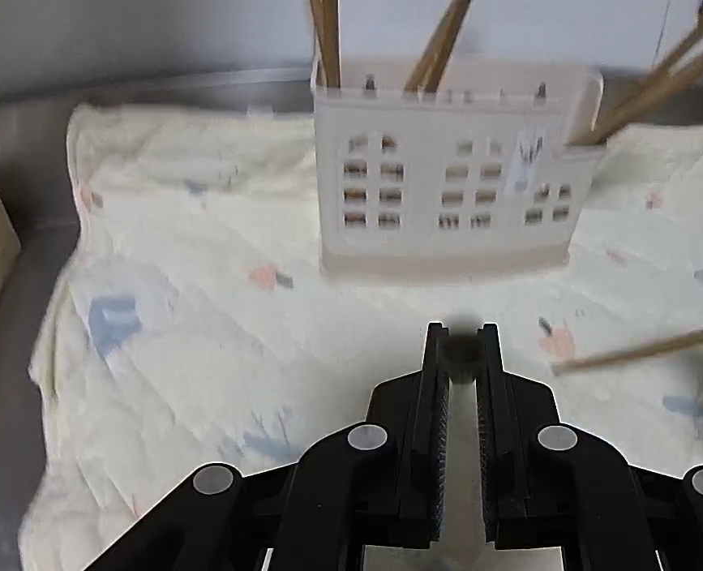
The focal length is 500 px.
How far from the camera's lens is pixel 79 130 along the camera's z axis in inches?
13.34

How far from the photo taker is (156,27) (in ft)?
1.11

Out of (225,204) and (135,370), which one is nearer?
(135,370)

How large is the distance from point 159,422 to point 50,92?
0.28 metres

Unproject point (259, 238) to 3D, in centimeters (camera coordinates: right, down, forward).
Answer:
(-7.1, -3.5, 38.2)

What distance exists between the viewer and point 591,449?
0.07 m

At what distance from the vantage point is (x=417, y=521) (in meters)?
0.07

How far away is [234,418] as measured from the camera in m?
0.28

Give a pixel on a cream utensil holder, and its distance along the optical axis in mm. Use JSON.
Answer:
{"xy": [452, 193], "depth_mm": 305}

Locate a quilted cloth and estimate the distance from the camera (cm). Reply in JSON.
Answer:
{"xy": [175, 337], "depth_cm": 31.7}

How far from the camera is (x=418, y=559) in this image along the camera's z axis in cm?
22.1

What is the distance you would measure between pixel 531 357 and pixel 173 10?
36.5 cm

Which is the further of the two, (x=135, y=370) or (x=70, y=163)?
(x=70, y=163)

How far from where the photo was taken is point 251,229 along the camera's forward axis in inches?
15.17

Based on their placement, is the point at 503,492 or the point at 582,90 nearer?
the point at 503,492

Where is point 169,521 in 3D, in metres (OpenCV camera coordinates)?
(-0.027, 0.034, 0.062)

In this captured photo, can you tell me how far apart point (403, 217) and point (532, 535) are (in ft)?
0.87

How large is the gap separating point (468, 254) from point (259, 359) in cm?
16.0

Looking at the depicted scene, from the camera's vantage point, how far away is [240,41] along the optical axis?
356 millimetres

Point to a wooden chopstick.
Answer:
(459, 362)
